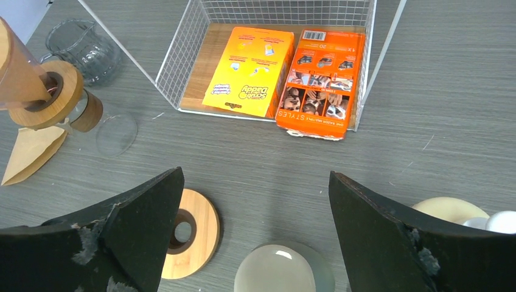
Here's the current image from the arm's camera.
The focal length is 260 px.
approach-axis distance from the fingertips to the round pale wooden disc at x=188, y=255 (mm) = 28
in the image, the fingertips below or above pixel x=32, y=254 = above
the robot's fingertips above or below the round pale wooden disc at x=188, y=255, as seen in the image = above
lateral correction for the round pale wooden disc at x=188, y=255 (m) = left 0.091
